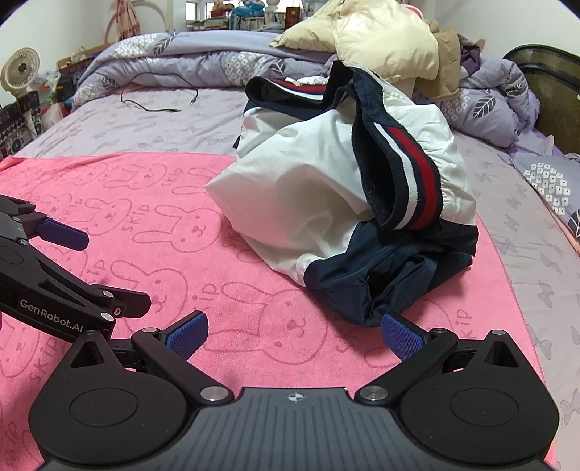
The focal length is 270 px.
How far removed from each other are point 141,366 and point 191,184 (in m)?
0.338

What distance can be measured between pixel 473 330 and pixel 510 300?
0.298ft

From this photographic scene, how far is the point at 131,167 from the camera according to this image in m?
0.389

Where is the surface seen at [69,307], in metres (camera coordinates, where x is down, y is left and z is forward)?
(0.023, 0.090, 0.079)

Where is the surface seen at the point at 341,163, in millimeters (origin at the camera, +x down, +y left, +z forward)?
(-73, -39, 217)

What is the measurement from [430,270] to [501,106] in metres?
0.840

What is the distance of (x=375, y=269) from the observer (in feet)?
0.649

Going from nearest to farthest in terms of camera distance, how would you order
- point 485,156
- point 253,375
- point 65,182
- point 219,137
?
point 253,375 → point 65,182 → point 219,137 → point 485,156

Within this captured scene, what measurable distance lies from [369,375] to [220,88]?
913mm

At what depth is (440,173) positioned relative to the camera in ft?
0.639

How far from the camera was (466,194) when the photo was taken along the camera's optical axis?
0.202m

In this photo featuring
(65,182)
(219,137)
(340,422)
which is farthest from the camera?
(219,137)

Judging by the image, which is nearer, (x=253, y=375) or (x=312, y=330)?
(x=253, y=375)

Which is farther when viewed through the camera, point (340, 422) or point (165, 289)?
point (165, 289)

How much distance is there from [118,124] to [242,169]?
617mm

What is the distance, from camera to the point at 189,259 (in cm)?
26.8

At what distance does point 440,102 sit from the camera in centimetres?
65.8

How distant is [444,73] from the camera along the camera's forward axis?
1.860ft

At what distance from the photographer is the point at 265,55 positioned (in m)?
0.678

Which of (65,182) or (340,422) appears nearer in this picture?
(340,422)

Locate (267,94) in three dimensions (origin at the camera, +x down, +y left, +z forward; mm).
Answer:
(-194, 34, 296)

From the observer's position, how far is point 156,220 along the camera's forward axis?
0.303 m

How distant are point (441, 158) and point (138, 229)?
33.1 cm
